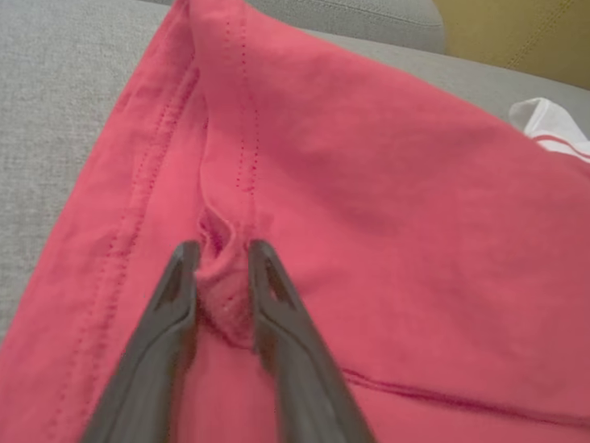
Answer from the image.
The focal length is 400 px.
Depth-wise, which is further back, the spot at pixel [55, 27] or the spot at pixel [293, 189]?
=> spot at pixel [55, 27]
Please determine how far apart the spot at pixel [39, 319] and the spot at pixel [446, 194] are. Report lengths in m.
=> 0.107
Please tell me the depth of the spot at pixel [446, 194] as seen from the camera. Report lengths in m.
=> 0.116
